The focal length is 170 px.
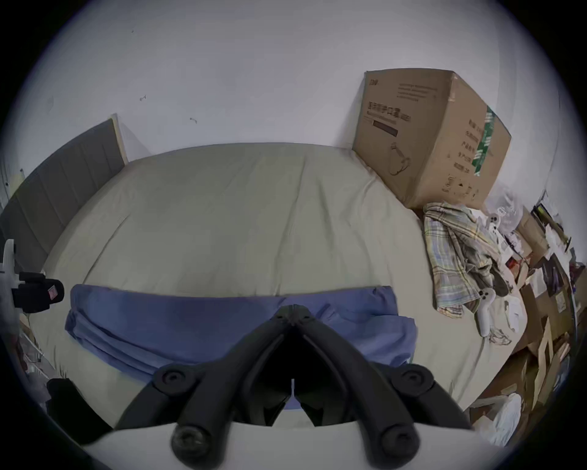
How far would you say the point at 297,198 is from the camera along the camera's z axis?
0.47 m

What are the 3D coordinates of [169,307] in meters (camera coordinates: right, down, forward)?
(-0.203, 0.118, 0.221)

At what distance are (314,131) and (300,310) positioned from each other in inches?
38.37

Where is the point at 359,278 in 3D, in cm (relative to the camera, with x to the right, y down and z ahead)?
(12.2, 8.1, 30.1)

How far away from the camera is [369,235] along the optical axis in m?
0.39

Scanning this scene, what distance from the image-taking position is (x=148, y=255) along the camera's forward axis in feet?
0.94

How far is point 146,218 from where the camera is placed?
367 millimetres

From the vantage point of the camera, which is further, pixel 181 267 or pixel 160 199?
pixel 160 199

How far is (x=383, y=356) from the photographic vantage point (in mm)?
191

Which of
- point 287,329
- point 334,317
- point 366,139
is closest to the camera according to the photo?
point 287,329

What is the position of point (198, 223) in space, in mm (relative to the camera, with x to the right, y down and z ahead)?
(-222, -27, 368)

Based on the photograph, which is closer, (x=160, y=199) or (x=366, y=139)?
(x=160, y=199)

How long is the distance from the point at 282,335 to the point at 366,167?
80.3 centimetres

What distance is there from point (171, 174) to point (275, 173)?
42.1 cm

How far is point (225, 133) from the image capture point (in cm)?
80.1

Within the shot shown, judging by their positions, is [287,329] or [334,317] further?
[334,317]

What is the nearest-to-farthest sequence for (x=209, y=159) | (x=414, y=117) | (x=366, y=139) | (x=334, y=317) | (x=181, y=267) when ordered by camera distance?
1. (x=334, y=317)
2. (x=181, y=267)
3. (x=414, y=117)
4. (x=209, y=159)
5. (x=366, y=139)

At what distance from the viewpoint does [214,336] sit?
0.669ft

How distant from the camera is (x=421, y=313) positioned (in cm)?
25.0

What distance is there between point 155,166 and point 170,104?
0.38 m

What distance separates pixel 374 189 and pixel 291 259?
1.403 feet

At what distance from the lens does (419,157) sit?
16.57 inches

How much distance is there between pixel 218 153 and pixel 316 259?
2.272 feet
